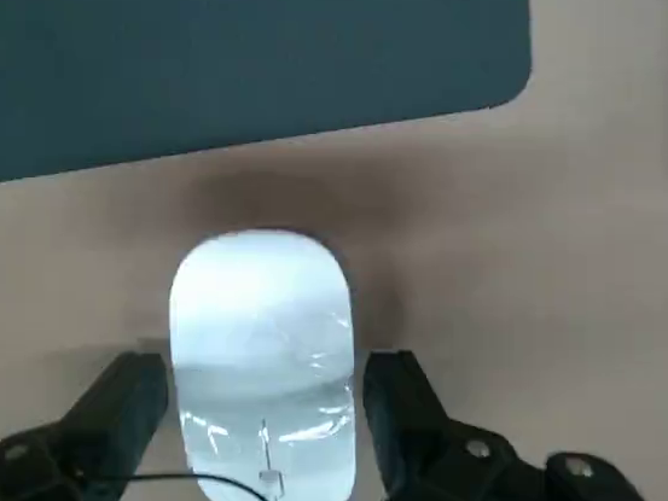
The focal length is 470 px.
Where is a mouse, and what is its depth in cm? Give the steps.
Position in the image: (262, 347)
Opposite edges: (172, 366), (353, 366)
Apparent span = 353 - 172 = 181 px
True span ≈ 5.5 cm
Depth = focal length * true span / apparent span = 470 * 5.5 / 181 = 14.3 cm
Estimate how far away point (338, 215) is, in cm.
15.0
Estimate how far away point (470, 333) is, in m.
0.158
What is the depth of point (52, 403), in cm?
17.7
